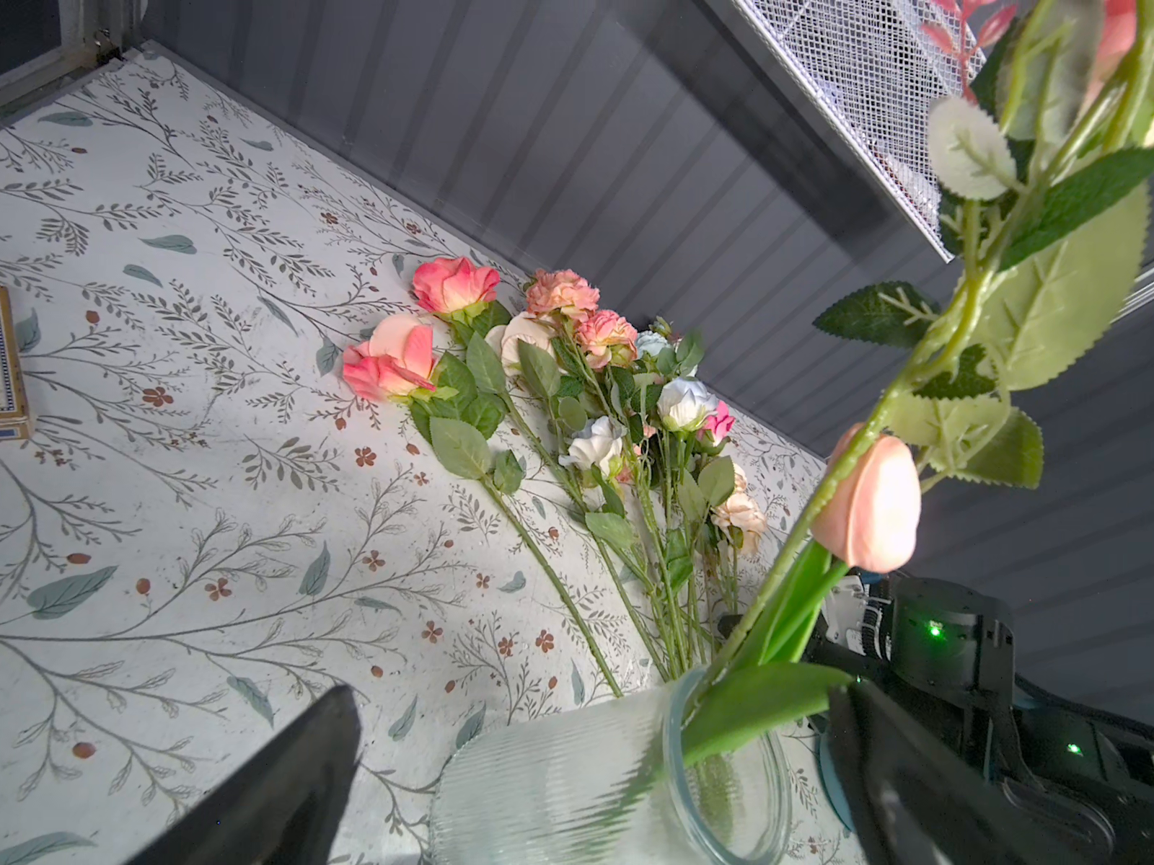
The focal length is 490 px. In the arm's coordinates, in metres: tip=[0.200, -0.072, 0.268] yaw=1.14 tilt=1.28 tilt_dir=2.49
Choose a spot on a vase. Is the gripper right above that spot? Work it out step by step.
Vase: pixel (575, 785)
Going straight down, the gripper lands at: (298, 839)
Error right in the picture ≈ 0.088 m
Error up in the picture ≈ 0.013 m
Picture right, in the arm's axes = (cos(yaw), sin(yaw)) = (cos(1.14), sin(1.14)) = (0.418, 0.909)
Picture up, in the arm's axes = (-sin(yaw), cos(yaw)) = (-0.909, 0.418)
Move = error right × picture right + error up × picture up = 0.088 × (0.418, 0.909) + 0.013 × (-0.909, 0.418) = (0.025, 0.085) m
New position = tip + move = (0.200, -0.072) + (0.025, 0.085) = (0.225, 0.013) m
Length of the move = √(0.025² + 0.085²) = 0.089 m
Lined up (within 0.02 m)? 0.089 ≥ 0.02, so no
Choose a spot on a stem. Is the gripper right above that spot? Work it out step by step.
Stem: pixel (488, 484)
Going straight down, the gripper lands at: (298, 839)
Error right in the picture ≈ 0.066 m
Error up in the picture ≈ 0.228 m
Picture right, in the arm's axes = (cos(yaw), sin(yaw)) = (cos(1.14), sin(1.14)) = (0.418, 0.909)
Picture up, in the arm's axes = (-sin(yaw), cos(yaw)) = (-0.909, 0.418)
Move = error right × picture right + error up × picture up = 0.066 × (0.418, 0.909) + 0.228 × (-0.909, 0.418) = (-0.180, 0.155) m
New position = tip + move = (0.200, -0.072) + (-0.180, 0.155) = (0.020, 0.083) m
Length of the move = √((-0.180)² + 0.155²) = 0.238 m
Lined up (within 0.02 m)? 0.238 ≥ 0.02, so no
